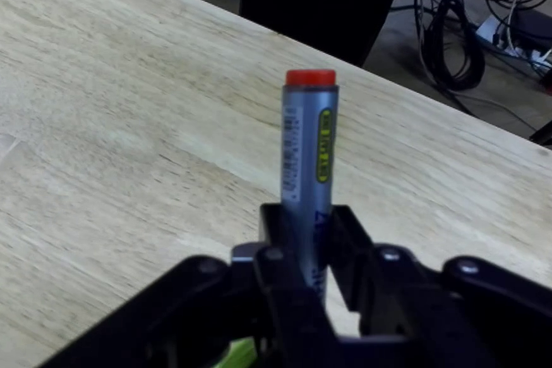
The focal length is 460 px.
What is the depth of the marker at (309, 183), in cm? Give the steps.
True span ≈ 1.7 cm
Edge pixels: (281, 182), (331, 185)
Apparent span = √((331 - 281)² + (185 - 182)²) = 50 px
Distance from the camera = focal length · true span / apparent span = 460 · 1.7 / 50 = 15.6 cm
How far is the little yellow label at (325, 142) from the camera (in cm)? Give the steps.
True span ≈ 2.5 cm
Edge pixels: (323, 182), (327, 109)
Apparent span = √((327 - 323)² + (182 - 109)²) = 73 px
Distance from the camera = focal length · true span / apparent span = 460 · 2.5 / 73 = 15.8 cm
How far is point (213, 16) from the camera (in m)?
0.402
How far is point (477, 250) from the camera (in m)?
0.328
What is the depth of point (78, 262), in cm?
31.2
